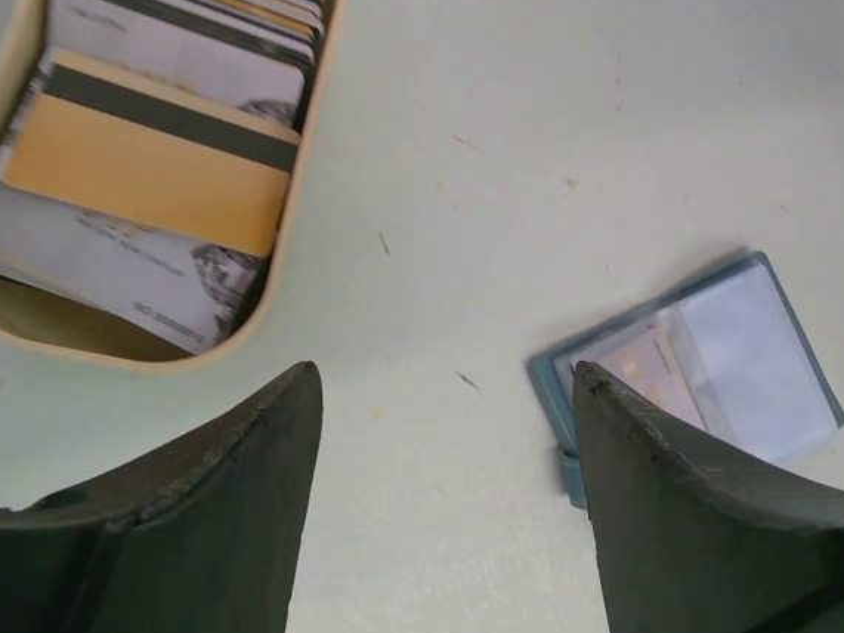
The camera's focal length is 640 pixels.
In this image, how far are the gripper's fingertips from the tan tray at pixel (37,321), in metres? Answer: 0.147 metres.
